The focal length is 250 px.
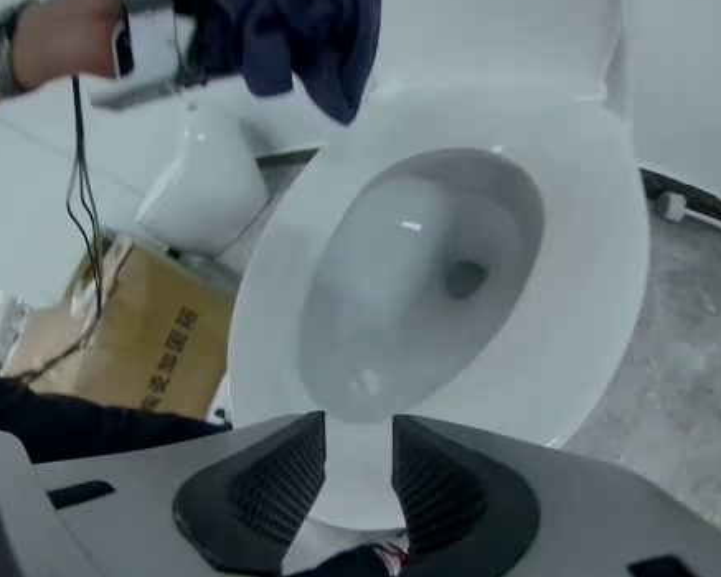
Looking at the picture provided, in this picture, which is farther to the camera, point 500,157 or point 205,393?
point 205,393

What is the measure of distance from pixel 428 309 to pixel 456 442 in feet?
1.25

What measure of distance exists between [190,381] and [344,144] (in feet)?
2.60

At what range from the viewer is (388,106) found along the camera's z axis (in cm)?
30.8

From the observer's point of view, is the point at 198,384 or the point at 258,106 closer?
the point at 198,384

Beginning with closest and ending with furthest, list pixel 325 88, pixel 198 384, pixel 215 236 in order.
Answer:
pixel 325 88 < pixel 198 384 < pixel 215 236

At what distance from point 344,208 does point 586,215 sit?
24.6 centimetres

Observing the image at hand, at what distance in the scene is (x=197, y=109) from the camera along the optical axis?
78.0 cm

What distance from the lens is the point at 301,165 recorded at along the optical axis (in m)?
1.24

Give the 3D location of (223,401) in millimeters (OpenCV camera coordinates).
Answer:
(-438, 360, 699)

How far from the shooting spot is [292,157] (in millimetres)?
1212

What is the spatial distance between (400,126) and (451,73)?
4.39 inches

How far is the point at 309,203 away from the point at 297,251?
0.209 ft

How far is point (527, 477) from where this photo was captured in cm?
5.1

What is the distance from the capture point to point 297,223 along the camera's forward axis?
29.5 cm

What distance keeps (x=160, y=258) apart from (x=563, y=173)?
0.85m

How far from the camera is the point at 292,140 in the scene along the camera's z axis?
43.24 inches

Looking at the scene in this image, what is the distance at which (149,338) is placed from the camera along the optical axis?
56.0 cm

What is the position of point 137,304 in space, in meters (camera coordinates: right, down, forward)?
(-0.585, 0.038, 0.528)

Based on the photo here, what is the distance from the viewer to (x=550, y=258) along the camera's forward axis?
155 mm

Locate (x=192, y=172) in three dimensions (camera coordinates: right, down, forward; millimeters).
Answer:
(-688, -481, 861)

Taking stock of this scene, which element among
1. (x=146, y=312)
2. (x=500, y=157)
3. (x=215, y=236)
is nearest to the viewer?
(x=500, y=157)

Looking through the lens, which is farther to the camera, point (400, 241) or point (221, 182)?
point (221, 182)
